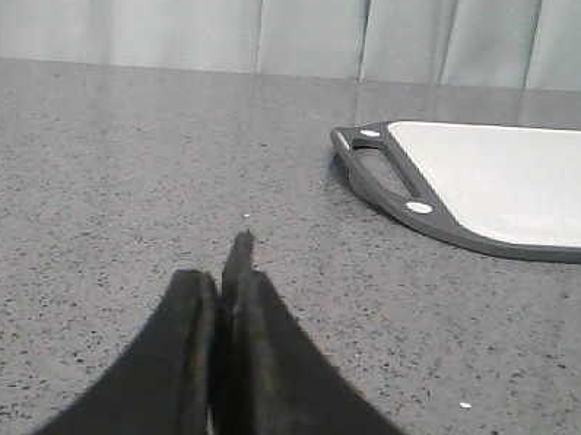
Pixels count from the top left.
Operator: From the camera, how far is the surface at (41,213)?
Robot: 39.9 cm from the camera.
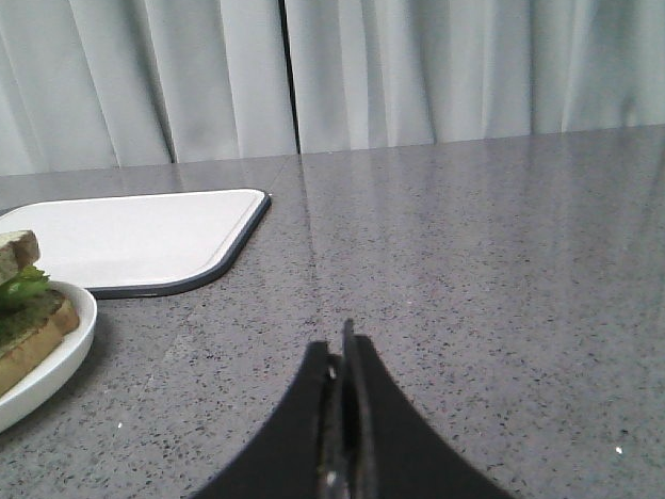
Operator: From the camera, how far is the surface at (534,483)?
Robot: 20.7 cm from the camera.
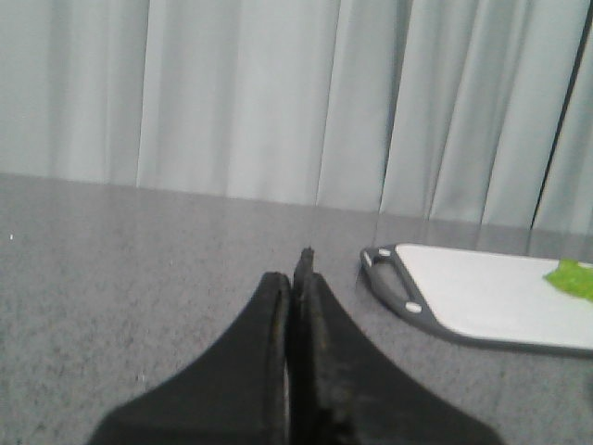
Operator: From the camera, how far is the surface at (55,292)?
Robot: 40.9 cm from the camera.
